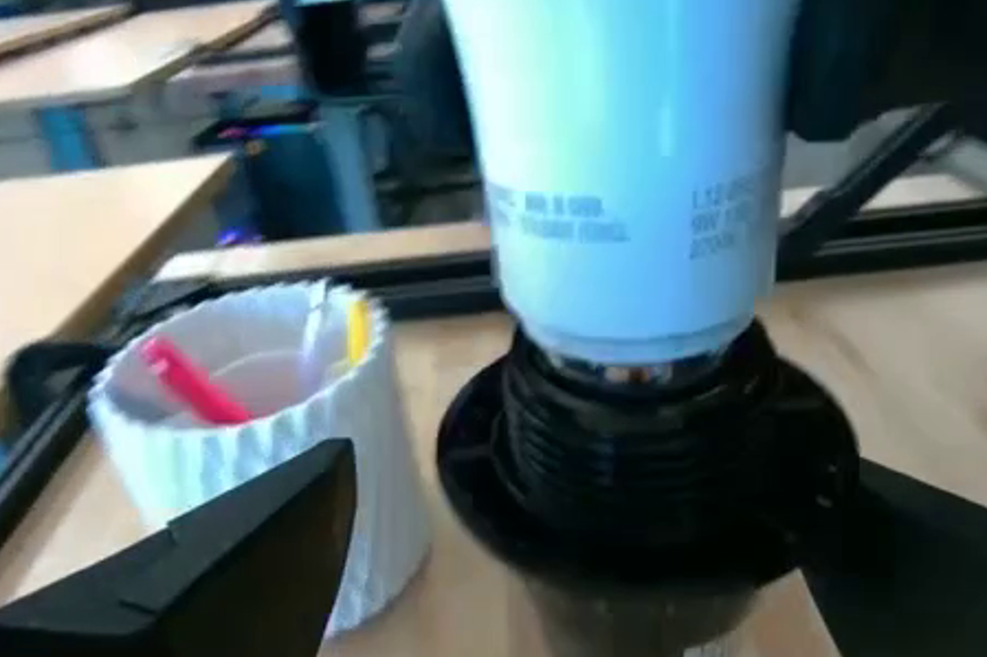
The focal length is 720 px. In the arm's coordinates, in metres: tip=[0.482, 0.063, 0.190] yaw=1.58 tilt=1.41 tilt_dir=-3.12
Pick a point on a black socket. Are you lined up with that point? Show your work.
Black socket: pixel (640, 462)
Spot straight below the gripper: below the picture
Error right in the picture ≈ 0.006 m
Error up in the picture ≈ -0.024 m, ignoring height (the point only appears above the landing spot because of the viewpoint)
Picture right, in the arm's axes = (cos(yaw), sin(yaw)) = (cos(1.58), sin(1.58)) = (-0.009, 1.000)
Picture up, in the arm's axes = (-sin(yaw), cos(yaw)) = (-1.000, -0.009)
Move = error right · picture right + error up · picture up = 0.006 · (-0.009, 1.000) + (-0.024) · (-1.000, -0.009) = (0.024, 0.006) m
New position = tip + move = (0.482, 0.063) + (0.024, 0.006) = (0.506, 0.069) m
Distance to move = √(0.024² + 0.006²) = 0.025 m
Lined up (within 0.02 m)? 0.025 ≥ 0.02, so no
